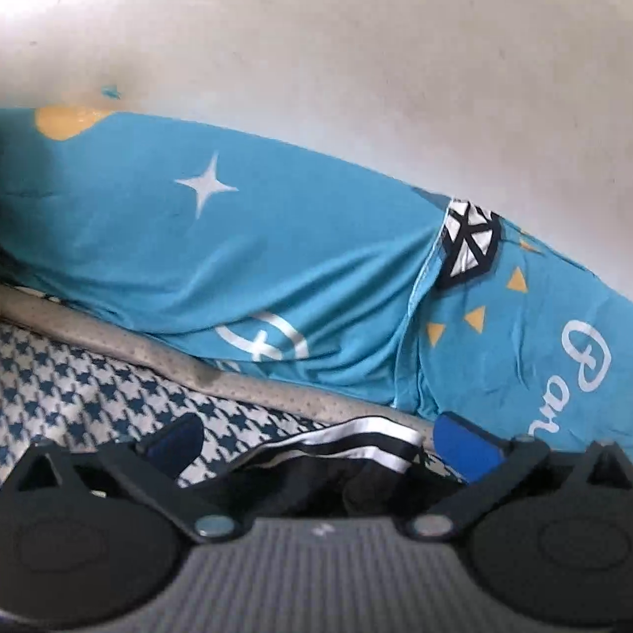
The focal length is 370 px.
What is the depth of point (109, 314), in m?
0.28
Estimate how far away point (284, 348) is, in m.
0.28
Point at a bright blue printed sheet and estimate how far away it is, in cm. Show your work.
Pixel: (264, 258)
Edges: (327, 389), (381, 175)
Size in the image = √((381 - 327)² + (389 - 175)²) = 221 px
True size ≈ 17.5 cm
Depth = focal length · true size / size in the image = 370 · 17.5 / 221 = 29.3 cm
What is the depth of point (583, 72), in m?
0.21
